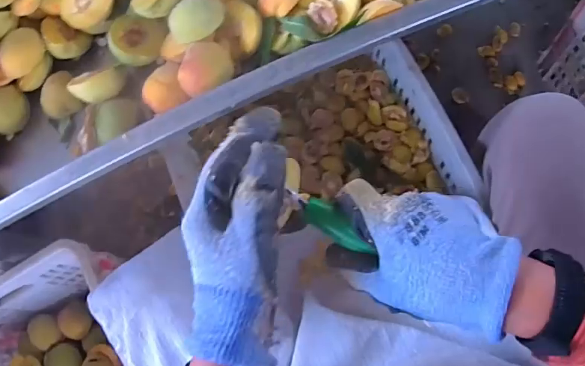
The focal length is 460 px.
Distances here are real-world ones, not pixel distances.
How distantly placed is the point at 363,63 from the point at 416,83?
0.385ft

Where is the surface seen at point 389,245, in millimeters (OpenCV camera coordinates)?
(56, 36, 260)

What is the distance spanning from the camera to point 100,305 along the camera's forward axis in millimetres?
439

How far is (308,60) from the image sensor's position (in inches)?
16.05

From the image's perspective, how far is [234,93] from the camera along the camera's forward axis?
42.1cm

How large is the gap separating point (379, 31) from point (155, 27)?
241 mm

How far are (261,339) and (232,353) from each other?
20mm

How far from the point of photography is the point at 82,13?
0.444m

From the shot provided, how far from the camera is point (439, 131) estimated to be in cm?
59.5

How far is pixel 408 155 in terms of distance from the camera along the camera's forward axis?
0.637 m

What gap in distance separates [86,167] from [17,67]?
0.554ft

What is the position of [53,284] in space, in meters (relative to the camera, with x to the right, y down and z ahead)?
(-0.375, 0.161, 0.642)

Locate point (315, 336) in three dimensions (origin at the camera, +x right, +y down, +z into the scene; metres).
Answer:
(0.024, 0.146, 0.422)

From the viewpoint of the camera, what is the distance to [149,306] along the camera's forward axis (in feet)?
1.390

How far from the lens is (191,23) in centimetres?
42.5

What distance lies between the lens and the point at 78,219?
0.850 metres
